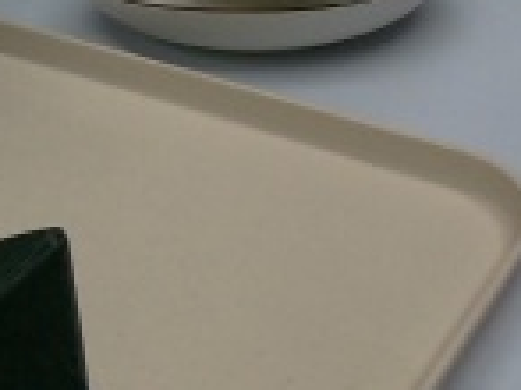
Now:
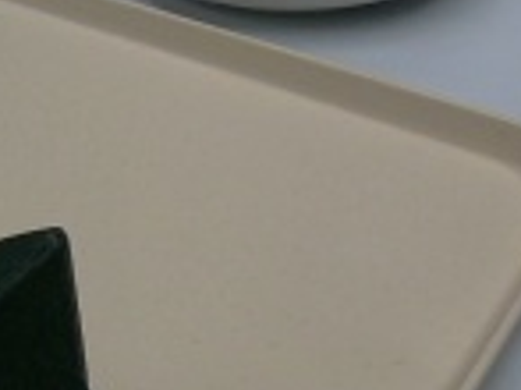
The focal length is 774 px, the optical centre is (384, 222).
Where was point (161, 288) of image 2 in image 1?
[124, 323]
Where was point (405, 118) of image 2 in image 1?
[367, 152]
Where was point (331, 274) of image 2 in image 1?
[289, 305]
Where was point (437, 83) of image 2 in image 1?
[402, 116]
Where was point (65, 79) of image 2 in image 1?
[41, 123]
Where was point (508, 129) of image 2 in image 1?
[464, 159]
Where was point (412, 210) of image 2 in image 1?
[371, 241]
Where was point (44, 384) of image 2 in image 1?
on the gripper
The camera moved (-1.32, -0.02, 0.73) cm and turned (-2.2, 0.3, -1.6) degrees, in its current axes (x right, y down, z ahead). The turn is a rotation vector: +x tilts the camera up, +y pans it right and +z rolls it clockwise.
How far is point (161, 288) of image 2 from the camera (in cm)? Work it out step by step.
In image 1: (124, 323)
Lens distortion: small
With the camera's turn undone = (124, 323) rotated by (2.2, -0.3, 1.6) degrees = (118, 286)
Parallax in x = 118 - 161 = -43 px
Pixels from centre = 118 - 384 = -266 px
Depth = (focal length × move right - pixels from centre × move ahead) / parallax = (774 × (-1.32) - (-266) × 0.73) / (-43) = (-1021.68 - (-194.18)) / (-43) = -827.5 / (-43) = 19.2 cm
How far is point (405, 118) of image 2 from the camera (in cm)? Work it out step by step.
In image 1: (367, 152)
Lens distortion: small
With the camera's turn undone = (367, 152) rotated by (2.2, -0.3, 1.6) degrees = (365, 121)
Parallax in x = 365 - 405 = -40 px
Pixels from centre = 365 - 384 = -19 px
Depth = (focal length × move right - pixels from centre × move ahead) / parallax = (774 × (-1.32) - (-19) × 0.73) / (-40) = (-1021.68 - (-13.87)) / (-40) = -1007.81 / (-40) = 25.2 cm
